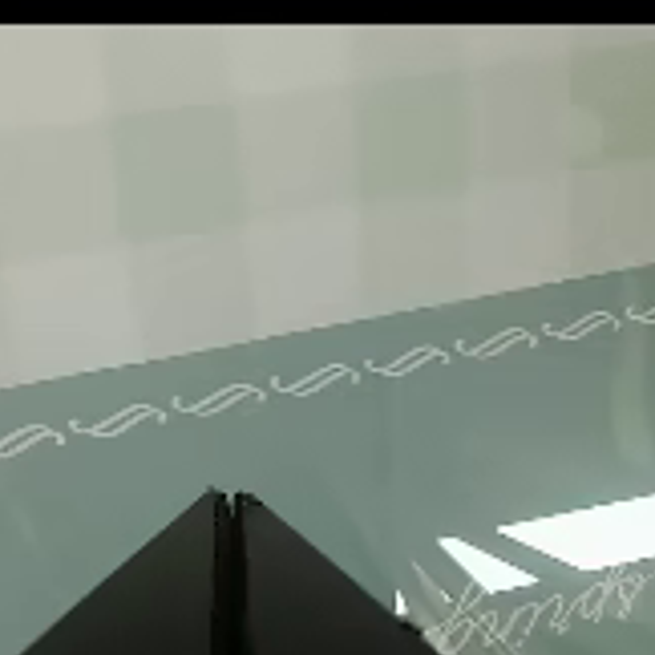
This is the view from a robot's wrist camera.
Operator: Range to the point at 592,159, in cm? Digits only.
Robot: 35.2
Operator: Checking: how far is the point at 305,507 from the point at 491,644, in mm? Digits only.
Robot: 107
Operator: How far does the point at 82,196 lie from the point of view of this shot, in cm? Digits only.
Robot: 29.5
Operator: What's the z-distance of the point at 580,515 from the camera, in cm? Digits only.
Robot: 39.2
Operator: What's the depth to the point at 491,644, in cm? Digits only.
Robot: 39.3
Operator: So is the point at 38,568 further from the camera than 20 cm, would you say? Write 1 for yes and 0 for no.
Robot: 1
